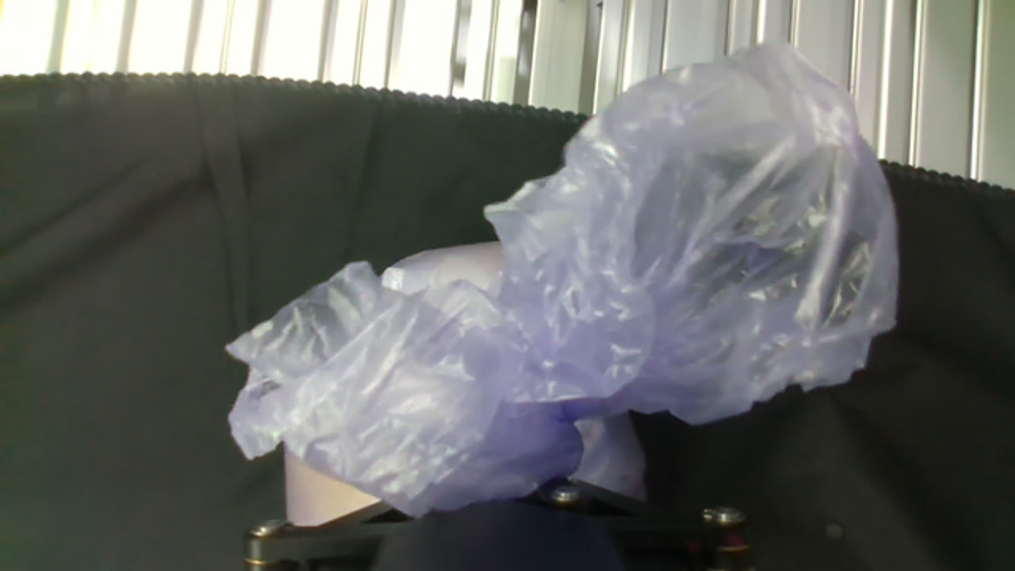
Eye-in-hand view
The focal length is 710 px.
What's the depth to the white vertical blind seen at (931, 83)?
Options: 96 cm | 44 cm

44 cm

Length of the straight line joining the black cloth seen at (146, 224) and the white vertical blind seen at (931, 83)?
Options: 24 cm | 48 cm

48 cm

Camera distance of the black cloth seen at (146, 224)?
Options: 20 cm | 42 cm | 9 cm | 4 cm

42 cm

